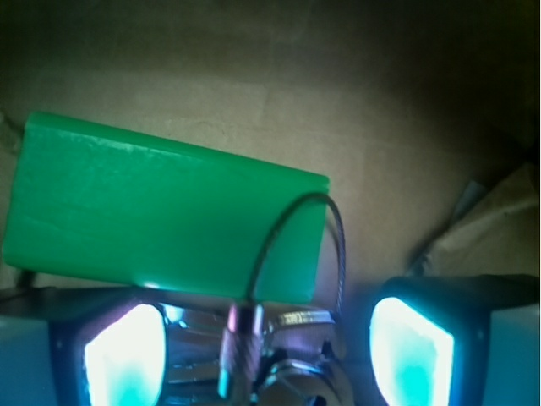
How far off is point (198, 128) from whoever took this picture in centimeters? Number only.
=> 6.9
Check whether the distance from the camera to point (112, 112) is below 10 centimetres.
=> yes
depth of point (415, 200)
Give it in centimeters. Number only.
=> 7.9
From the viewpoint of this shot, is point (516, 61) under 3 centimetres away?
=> no
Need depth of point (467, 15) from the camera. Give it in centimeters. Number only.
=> 6.3
